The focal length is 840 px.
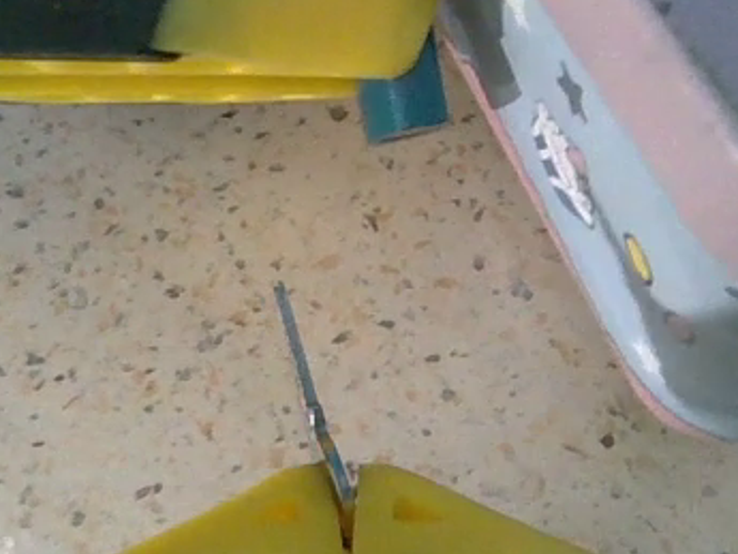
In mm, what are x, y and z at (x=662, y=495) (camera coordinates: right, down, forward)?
(44, 32, 129)

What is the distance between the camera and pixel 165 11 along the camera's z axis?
0.080 meters

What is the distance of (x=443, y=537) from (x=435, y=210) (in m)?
0.083

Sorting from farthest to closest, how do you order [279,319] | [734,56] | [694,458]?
[279,319] > [694,458] > [734,56]

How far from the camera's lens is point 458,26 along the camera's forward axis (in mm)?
131

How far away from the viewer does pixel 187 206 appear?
163 millimetres

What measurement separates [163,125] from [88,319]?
43mm

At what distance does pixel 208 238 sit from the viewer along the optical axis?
0.524 ft

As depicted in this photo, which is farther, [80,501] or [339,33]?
[80,501]

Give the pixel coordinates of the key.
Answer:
(306, 381)

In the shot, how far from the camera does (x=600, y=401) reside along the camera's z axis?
0.445 feet

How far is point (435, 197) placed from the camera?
15.3cm

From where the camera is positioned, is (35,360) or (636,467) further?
(35,360)

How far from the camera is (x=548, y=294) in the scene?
14.3 cm

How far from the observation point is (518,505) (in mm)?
133

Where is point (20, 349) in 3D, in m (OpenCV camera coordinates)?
(-0.067, 0.014, 0.161)

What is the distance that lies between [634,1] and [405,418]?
0.292 feet

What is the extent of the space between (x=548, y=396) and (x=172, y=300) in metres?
0.070
